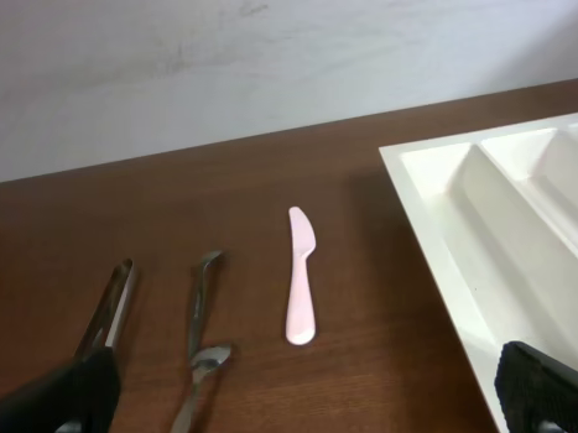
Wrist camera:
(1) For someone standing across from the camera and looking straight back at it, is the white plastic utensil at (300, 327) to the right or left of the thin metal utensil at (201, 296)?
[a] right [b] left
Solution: b
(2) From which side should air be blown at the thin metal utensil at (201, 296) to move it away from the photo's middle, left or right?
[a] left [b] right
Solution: b
